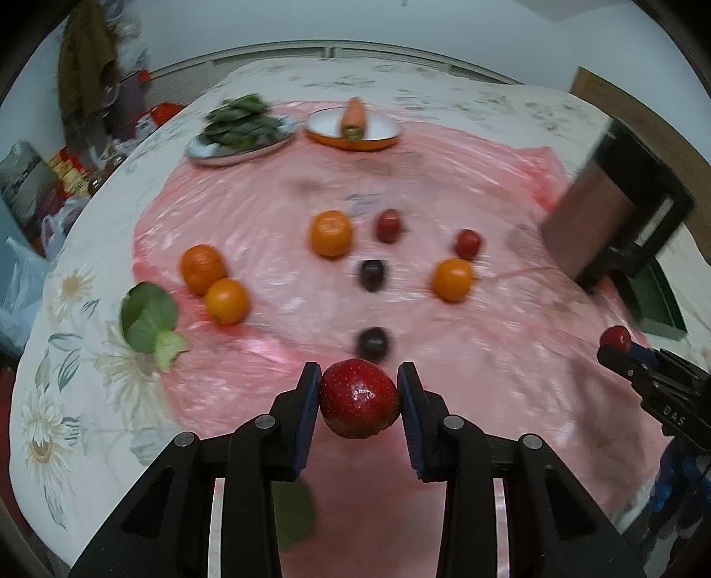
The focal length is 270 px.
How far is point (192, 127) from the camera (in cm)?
42.5
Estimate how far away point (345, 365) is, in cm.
10.9
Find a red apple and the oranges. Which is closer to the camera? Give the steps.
Red apple: pixel (359, 398), depth: about 9.7 cm
Oranges: pixel (331, 234), depth: about 24.0 cm
Comparison: 9.7 < 24.0
Closer to the camera: red apple
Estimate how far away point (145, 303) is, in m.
0.190
